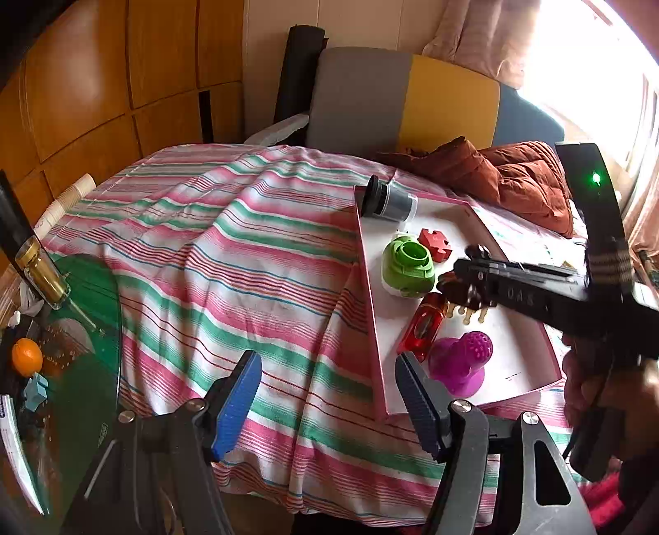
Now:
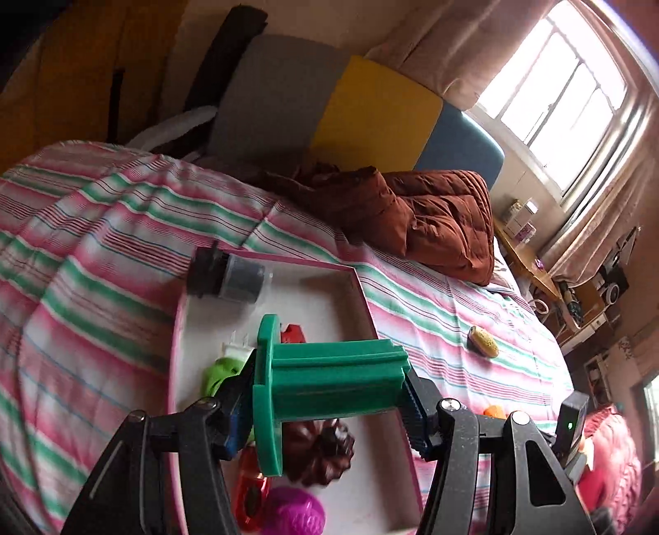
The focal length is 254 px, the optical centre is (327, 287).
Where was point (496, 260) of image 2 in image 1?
[574, 217]
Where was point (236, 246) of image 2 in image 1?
hidden
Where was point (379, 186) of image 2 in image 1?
[470, 150]
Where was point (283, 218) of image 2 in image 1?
[404, 179]
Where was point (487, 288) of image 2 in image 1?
[571, 240]
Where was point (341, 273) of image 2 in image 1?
[460, 207]
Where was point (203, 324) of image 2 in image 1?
[371, 232]
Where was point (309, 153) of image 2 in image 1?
[400, 145]
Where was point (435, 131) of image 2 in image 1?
[500, 112]
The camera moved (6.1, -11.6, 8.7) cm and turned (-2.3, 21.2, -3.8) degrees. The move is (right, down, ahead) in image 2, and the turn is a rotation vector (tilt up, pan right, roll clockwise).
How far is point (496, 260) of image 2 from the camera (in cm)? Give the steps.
Match in image 1: (574, 217)
Lens distortion: too large to triangulate
Depth ≈ 64.3 cm
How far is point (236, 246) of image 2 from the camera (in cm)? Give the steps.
Match in image 1: hidden, so can't triangulate
Depth ≈ 29.8 cm
